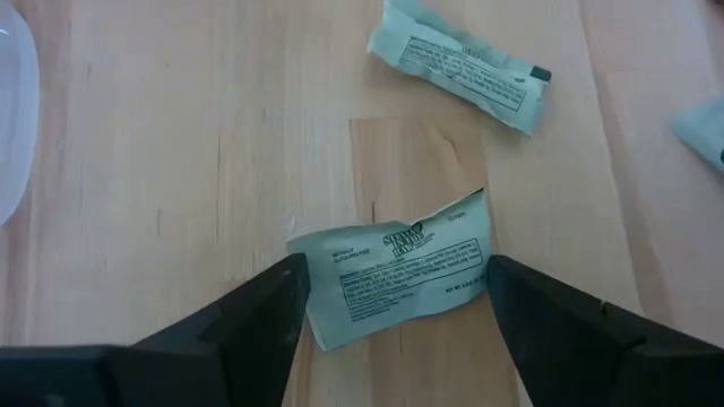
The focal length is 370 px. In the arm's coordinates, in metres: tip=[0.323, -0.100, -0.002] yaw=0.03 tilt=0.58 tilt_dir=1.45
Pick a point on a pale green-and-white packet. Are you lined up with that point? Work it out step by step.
Pale green-and-white packet: at (396, 271)
Spot straight below the gripper: (398, 271)
Offset right in the image ≈ -0.001 m
Offset up in the image ≈ -0.001 m
Image right, in the arm's axes = (cos(yaw), sin(yaw)) = (cos(0.03), sin(0.03)) = (1.000, 0.030)
Image up, in the arm's axes = (-sin(yaw), cos(yaw)) = (-0.030, 1.000)
Move = offset right · image right + offset up · image up = -0.001 · (1.000, 0.030) + (-0.001) · (-0.030, 1.000) = (-0.001, -0.001) m
Goal = tip + move = (0.323, -0.100) + (-0.001, -0.001) = (0.322, -0.101) m
Length of the move = √((-0.001)² + (-0.001)²) = 0.001 m
Lined up (within 0.02 m)? 0.001 < 0.02, so yes
